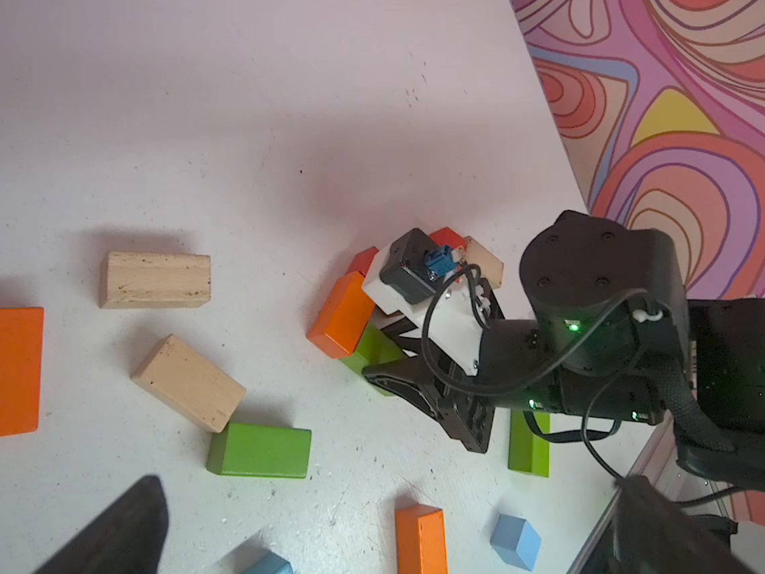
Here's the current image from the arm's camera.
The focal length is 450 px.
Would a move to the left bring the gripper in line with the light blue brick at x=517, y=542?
nope
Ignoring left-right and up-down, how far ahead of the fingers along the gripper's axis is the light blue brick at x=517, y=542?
about 18.9 cm
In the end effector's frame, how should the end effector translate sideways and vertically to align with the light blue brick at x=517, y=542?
12.2 cm to the right, 32.3 cm down
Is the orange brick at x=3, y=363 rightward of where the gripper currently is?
nope
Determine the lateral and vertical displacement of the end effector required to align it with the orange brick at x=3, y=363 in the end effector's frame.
19.1 cm to the left, 6.3 cm down
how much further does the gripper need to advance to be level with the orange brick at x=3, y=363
about 11.4 cm
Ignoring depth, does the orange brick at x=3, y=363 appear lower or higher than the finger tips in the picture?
higher
